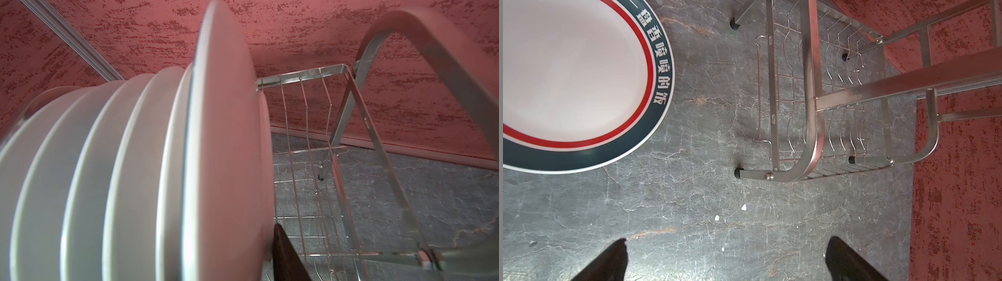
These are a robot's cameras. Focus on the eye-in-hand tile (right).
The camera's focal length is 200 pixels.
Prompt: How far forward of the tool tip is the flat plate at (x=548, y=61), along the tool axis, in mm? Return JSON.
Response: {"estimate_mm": 136}

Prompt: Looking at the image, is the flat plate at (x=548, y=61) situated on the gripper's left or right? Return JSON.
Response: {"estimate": "left"}

